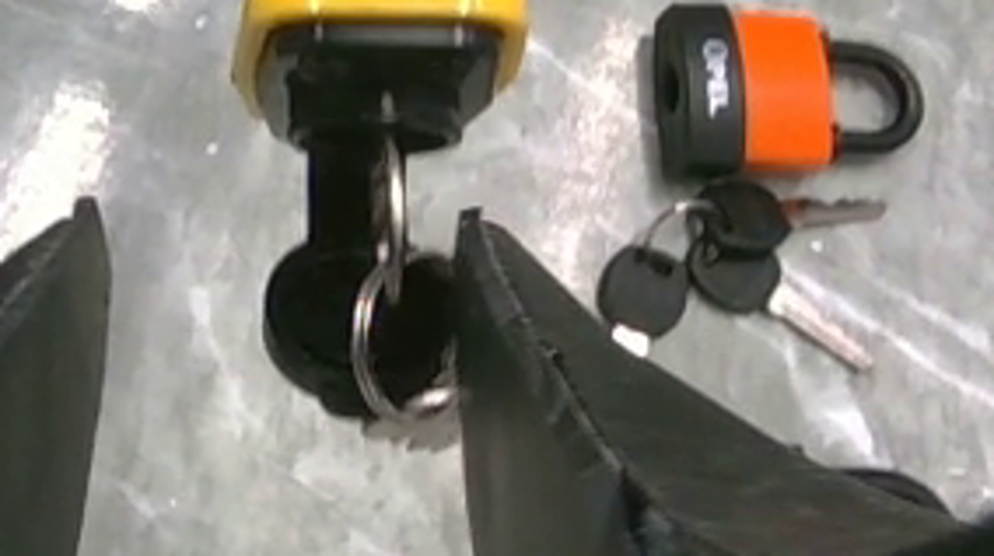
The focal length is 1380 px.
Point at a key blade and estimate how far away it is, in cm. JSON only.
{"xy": [792, 305], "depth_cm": 36.4}
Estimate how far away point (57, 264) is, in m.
0.127
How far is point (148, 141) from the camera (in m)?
0.374
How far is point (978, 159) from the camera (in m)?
0.381
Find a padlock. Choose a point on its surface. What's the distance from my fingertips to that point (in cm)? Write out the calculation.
Where the fingertips would meet: at (274, 258), depth ~ 14.9 cm
Padlock: at (736, 78), depth ~ 36.0 cm
Ahead = object depth - fingertip depth = 36.0 - 14.9 = 21.1 cm
Right of the fingertips ~ 11.3 cm
Down from the fingertips ~ -2.1 cm
Total distance = sqrt(ahead**2 + right**2 + down**2) = sqrt(21.1**2 + 11.3**2 + (-2.1)**2) = 24.0 cm
